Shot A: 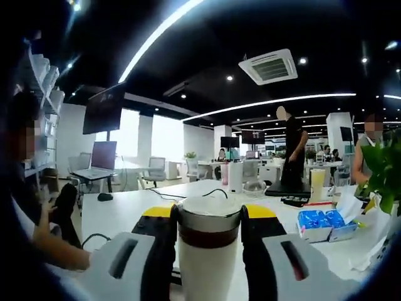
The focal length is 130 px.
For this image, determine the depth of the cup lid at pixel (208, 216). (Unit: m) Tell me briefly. It's 0.08 m away.
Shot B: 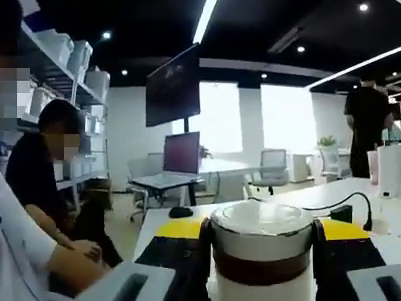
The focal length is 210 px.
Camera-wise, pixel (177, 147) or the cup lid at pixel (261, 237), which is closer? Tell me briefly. The cup lid at pixel (261, 237) is the nearer one.
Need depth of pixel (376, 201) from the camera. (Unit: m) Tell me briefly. 0.57 m.
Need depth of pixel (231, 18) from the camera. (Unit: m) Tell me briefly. Roughly 2.80 m.
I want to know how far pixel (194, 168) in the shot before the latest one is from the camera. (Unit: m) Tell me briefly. About 3.71 m.
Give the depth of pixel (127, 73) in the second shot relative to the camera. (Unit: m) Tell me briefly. Close to 4.45 m.
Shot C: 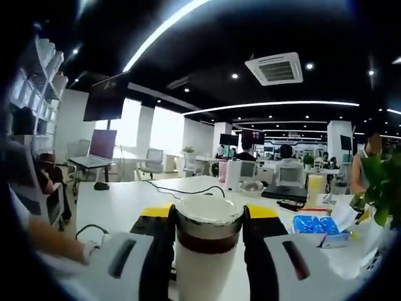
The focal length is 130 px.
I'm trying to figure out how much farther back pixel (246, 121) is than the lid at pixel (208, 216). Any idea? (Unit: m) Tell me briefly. The gap is 5.69 m.
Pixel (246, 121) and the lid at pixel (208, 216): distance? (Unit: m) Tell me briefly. Close to 6.08 m.
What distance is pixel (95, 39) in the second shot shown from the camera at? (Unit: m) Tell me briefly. Maybe 3.19 m.
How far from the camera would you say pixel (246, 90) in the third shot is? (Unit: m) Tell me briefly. Depth: 3.60 m.
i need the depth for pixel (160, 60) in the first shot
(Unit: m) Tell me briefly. Roughly 2.33 m.
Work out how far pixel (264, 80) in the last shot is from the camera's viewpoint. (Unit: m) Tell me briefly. About 2.42 m.
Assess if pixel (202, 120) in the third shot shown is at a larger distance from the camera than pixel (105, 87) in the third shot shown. yep
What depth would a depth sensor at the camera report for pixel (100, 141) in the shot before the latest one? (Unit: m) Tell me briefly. That's 3.47 m.
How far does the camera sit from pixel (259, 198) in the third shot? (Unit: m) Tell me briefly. 0.71 m or so.
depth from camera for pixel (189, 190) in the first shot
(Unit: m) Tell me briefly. Roughly 0.92 m from the viewpoint.
